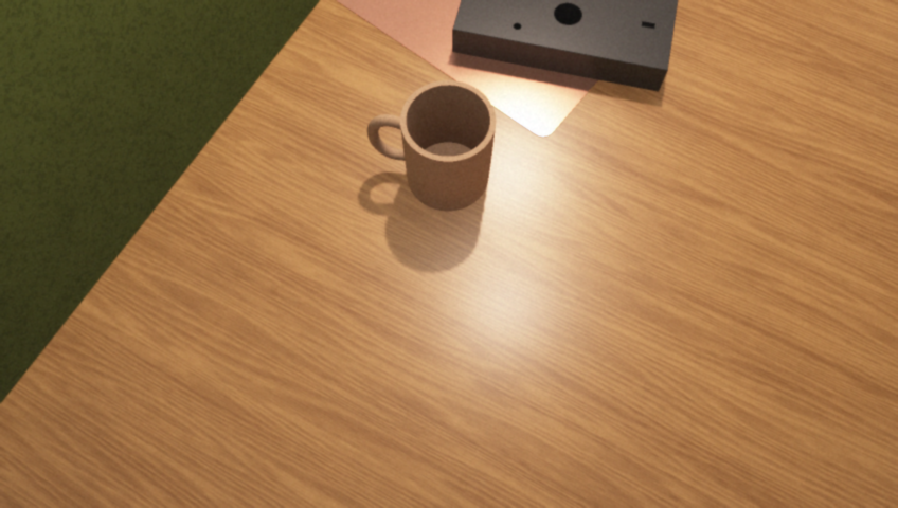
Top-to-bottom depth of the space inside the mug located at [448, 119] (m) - 0.088 m
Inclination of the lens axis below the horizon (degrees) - 67 degrees
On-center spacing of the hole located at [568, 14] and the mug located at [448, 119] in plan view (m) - 0.195 m
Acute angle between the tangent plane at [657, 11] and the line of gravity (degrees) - 90 degrees
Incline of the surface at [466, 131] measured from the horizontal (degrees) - 89 degrees
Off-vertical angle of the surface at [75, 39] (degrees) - 0 degrees
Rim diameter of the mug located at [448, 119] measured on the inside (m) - 0.069 m
